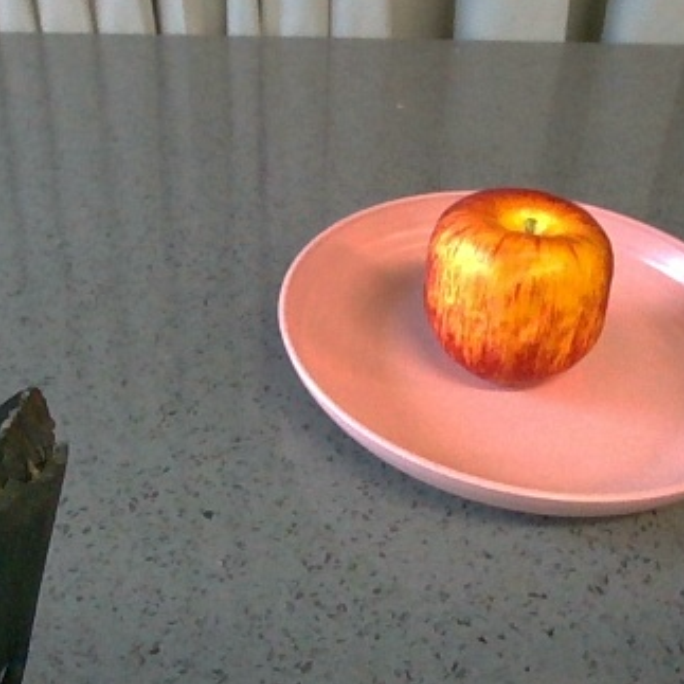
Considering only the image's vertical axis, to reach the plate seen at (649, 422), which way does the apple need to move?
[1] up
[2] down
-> 2
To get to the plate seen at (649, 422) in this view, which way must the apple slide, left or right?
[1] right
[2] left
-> 1
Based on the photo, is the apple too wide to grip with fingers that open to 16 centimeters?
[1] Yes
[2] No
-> 2
